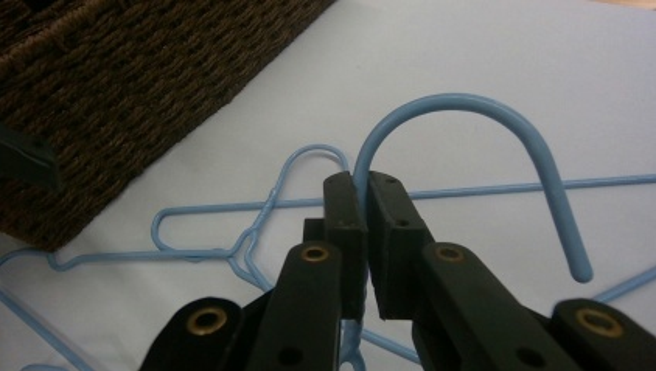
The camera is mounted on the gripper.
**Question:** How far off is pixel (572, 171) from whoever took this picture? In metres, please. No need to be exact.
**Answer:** 0.21 metres, roughly.

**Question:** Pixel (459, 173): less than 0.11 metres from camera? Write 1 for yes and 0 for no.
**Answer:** 0

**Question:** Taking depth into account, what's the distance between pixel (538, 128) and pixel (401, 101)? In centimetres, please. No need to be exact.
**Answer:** About 10 centimetres apart.

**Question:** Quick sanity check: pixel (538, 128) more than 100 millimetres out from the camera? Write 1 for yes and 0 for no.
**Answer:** 1

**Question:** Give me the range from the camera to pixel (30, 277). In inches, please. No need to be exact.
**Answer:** About 10 inches.

